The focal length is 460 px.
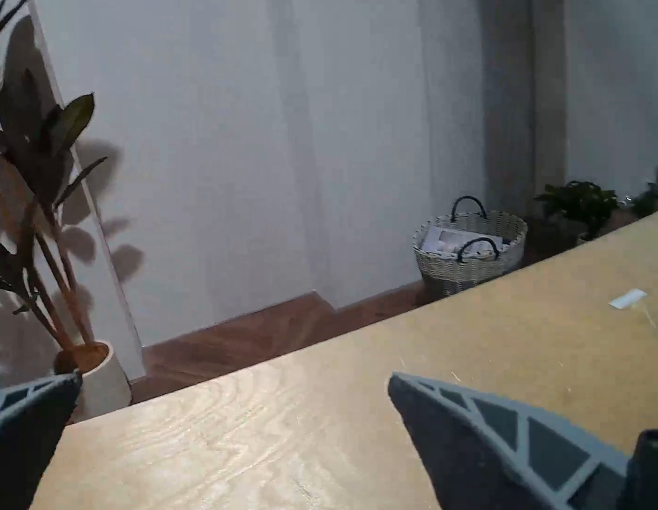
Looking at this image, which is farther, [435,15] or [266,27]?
[435,15]

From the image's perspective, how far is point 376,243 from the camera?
1897mm

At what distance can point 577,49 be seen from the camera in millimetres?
2049

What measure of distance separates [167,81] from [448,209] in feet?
4.597

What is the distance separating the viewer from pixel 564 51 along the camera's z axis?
202.8 centimetres

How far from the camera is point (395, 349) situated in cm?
41.1

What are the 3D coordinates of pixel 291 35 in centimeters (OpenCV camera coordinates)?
(-11.1, -74.6, 150.3)

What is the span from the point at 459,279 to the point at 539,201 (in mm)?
1151

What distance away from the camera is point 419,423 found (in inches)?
3.88

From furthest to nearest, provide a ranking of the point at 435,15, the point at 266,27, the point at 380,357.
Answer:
the point at 435,15 > the point at 266,27 > the point at 380,357

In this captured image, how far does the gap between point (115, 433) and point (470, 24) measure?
2153 mm

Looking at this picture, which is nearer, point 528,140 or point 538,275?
point 538,275

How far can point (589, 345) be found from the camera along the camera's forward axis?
1.271 feet

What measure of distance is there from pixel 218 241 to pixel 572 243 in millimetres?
1597

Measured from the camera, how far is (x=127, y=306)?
1588 millimetres

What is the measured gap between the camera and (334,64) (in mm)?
1561

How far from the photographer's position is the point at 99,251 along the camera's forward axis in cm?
139.1

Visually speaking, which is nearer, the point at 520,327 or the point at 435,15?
the point at 520,327

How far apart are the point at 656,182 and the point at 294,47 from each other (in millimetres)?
2356

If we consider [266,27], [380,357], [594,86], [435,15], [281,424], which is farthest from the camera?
[594,86]

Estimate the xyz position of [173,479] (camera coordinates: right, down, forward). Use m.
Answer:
(-0.104, 0.158, 0.295)

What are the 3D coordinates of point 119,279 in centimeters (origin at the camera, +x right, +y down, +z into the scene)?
(-78.9, 9.2, 162.2)

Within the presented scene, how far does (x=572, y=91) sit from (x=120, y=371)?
224.8 centimetres
